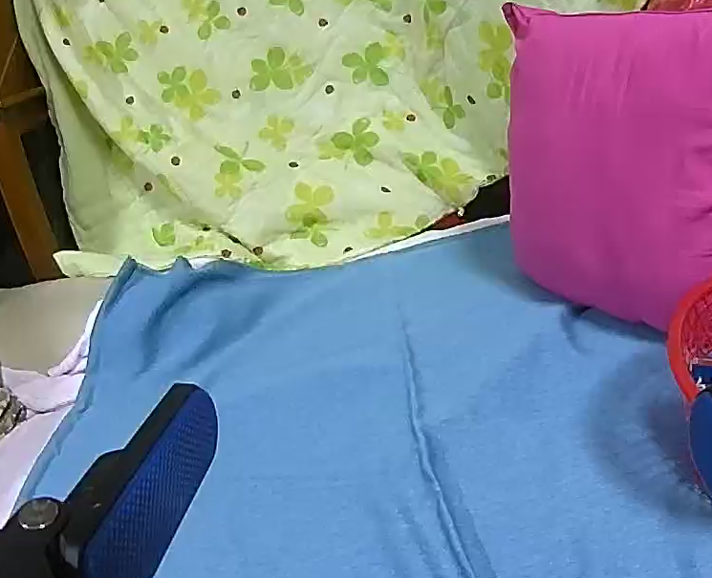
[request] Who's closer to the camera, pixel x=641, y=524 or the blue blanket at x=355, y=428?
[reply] When pixel x=641, y=524 and the blue blanket at x=355, y=428 are compared by distance to the camera, the closer is pixel x=641, y=524.
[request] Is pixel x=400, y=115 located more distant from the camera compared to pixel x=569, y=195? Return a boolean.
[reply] True
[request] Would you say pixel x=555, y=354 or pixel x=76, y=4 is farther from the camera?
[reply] Between pixel x=555, y=354 and pixel x=76, y=4, the more distant from the lens is pixel x=76, y=4.
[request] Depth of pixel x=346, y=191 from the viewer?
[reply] The z-distance from the camera to pixel x=346, y=191 is 114 cm.
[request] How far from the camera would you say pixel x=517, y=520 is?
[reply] The depth at pixel x=517, y=520 is 47 cm.
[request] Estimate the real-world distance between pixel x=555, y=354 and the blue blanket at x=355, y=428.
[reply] A string stretched from pixel x=555, y=354 to the blue blanket at x=355, y=428 would measure 24 cm.
